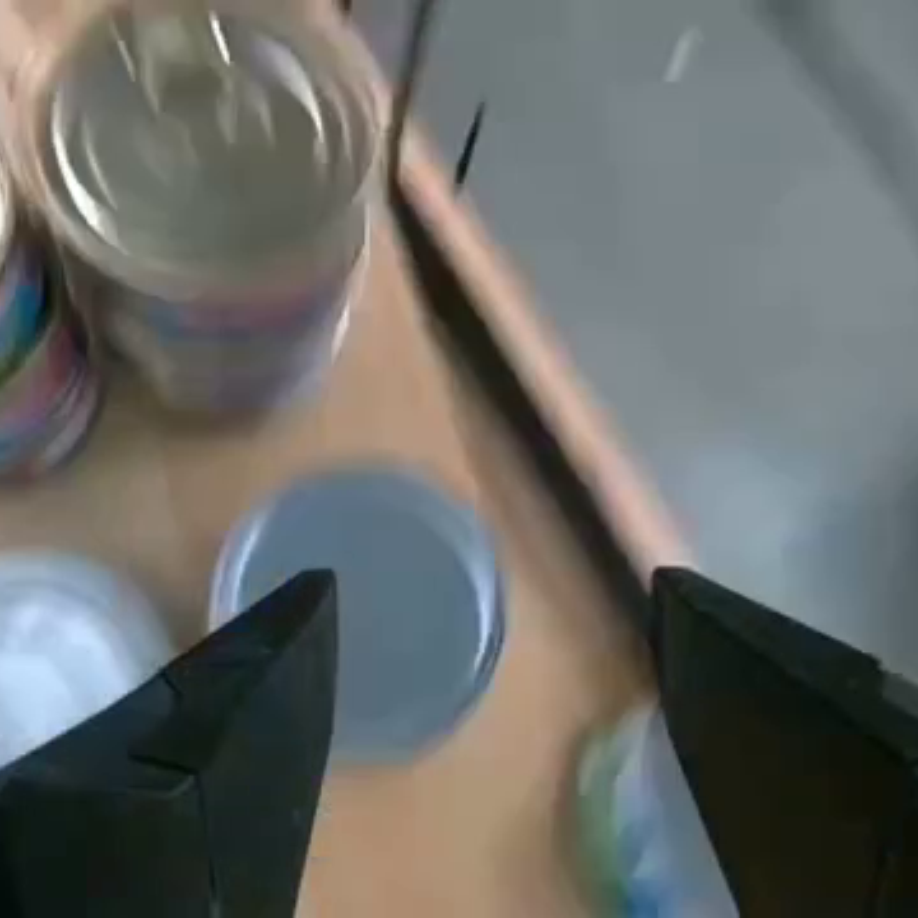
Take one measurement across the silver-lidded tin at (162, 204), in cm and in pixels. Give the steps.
Physical size: about 7.7 cm
Opposite edges: (38, 189), (365, 229)
Size in the image = sqrt((365 - 38)^2 + (229 - 189)^2) = 329 px
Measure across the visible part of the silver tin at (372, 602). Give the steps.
Physical size: about 7.4 cm
Opposite edges: (277, 497), (468, 708)
Size in the image = sqrt((468 - 277)^2 + (708 - 497)^2) = 285 px
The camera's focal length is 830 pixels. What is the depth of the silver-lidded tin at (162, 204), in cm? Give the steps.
Depth = focal length * physical size / size in the image = 830 * 7.7 / 329 = 19.4 cm
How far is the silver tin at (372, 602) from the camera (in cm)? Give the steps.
Depth = focal length * physical size / size in the image = 830 * 7.4 / 285 = 21.6 cm
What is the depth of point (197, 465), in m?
0.336
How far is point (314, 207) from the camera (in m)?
0.203
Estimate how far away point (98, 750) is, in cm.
6.1
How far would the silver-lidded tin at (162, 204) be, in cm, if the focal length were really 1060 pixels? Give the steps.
Depth = focal length * physical size / size in the image = 1060 * 7.7 / 329 = 24.8 cm
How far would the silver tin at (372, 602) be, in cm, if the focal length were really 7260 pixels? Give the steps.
Depth = focal length * physical size / size in the image = 7260 * 7.4 / 285 = 188.5 cm
